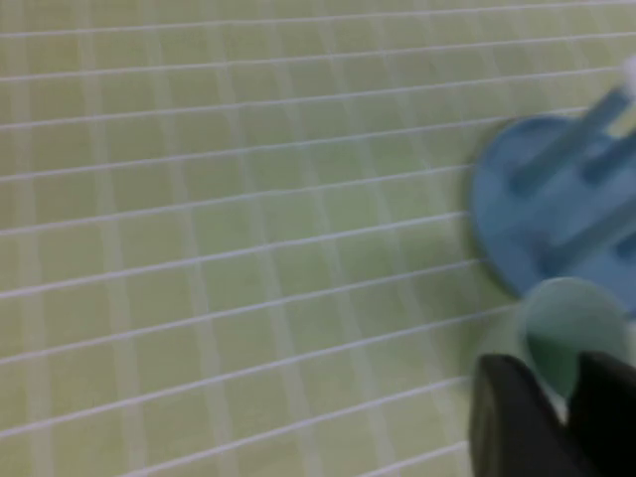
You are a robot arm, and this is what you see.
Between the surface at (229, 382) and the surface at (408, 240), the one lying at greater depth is the surface at (408, 240).
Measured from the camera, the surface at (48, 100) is 40 cm away.
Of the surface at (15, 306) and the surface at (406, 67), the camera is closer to the surface at (15, 306).
